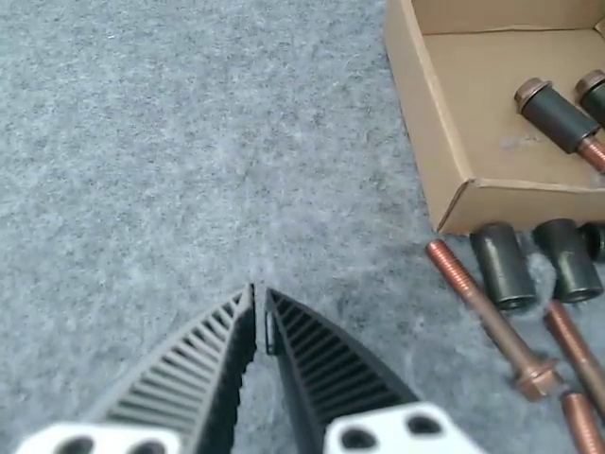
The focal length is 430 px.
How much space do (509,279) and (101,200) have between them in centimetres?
18.7

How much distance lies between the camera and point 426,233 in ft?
0.634

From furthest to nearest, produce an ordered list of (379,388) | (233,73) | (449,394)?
1. (233,73)
2. (449,394)
3. (379,388)

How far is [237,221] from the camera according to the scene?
0.199 meters

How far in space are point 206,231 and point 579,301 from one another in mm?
163

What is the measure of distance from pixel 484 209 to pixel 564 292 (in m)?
0.045

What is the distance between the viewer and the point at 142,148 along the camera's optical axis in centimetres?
22.5

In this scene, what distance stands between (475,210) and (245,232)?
0.329 feet

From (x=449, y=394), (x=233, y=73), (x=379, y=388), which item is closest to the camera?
(x=379, y=388)

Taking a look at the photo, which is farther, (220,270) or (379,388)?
(220,270)

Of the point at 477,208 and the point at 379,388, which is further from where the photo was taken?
the point at 477,208

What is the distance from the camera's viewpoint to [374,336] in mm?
170

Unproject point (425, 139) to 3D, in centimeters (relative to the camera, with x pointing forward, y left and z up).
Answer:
(20.1, -5.8, 4.0)

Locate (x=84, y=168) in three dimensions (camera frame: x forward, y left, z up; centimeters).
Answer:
(21.8, 11.1, 2.9)

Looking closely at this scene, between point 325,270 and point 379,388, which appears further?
point 325,270

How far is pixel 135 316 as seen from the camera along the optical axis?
0.179 meters

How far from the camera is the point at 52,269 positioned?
190 millimetres

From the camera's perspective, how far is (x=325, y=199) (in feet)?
0.669

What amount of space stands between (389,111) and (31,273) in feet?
0.631

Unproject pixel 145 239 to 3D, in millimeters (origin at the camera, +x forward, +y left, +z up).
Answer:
(197, 72, -7)

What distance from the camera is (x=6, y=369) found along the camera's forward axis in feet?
0.556

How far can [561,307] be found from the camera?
171 mm

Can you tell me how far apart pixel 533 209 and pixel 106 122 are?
0.217 meters
